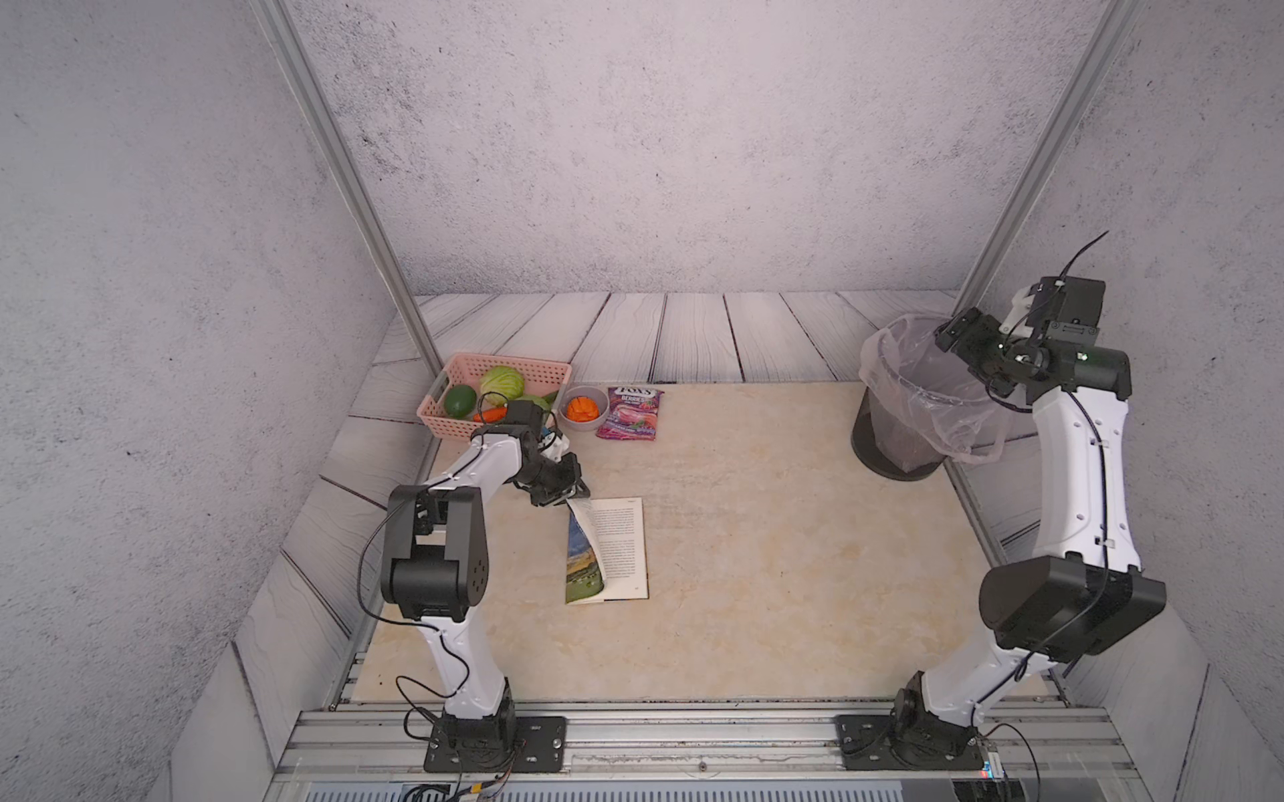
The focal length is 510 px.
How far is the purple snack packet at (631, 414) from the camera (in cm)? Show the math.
True size: about 12.4 cm
Endpoints: (604, 409), (658, 419)
Apparent size = sqrt((658 - 604)^2 + (419 - 409)^2) = 55 px
Distance from the camera = focal length * true size / apparent size = 510 * 12.4 / 55 = 115.0 cm
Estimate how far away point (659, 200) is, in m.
0.935
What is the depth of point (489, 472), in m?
0.605
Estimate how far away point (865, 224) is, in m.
0.964
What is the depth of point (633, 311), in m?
1.118
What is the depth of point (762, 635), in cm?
85.5
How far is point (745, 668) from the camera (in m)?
0.823
